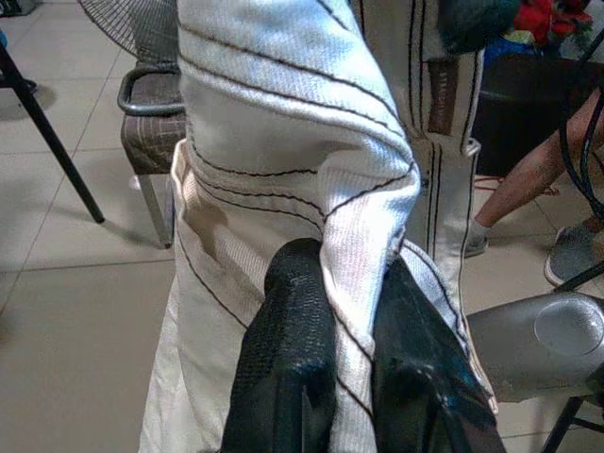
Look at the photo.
is pixel 398,220 further away than 7 in from cam
Write 1 for yes and 0 for no. 0
is pixel 262,81 further away than 5 in from cam
Write 1 for yes and 0 for no. 0
is pixel 368,348 further away than 5 in from cam
Write 1 for yes and 0 for no. 0
is pixel 267,176 further away than 1.5 in from cam
Write 1 for yes and 0 for no. 1
is pixel 332,27 further away than 2 in from cam
Write 1 for yes and 0 for no. 1
is pixel 306,277 further away than 1.2 in from cam
Write 1 for yes and 0 for no. 1
If I'm looking through this camera, how far away is pixel 537,379? That's 13.3 in.
